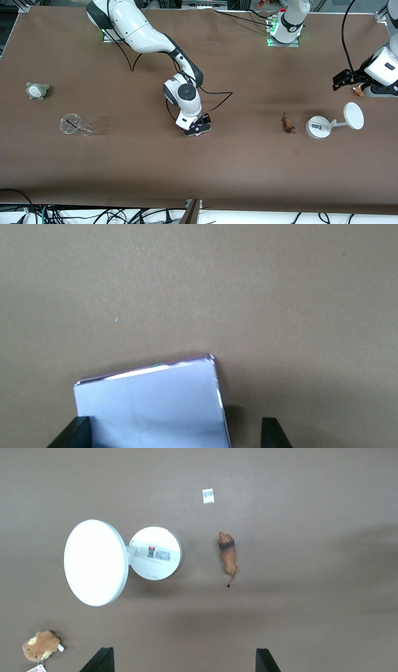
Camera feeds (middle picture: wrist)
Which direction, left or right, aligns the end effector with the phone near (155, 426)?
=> Hmm, left.
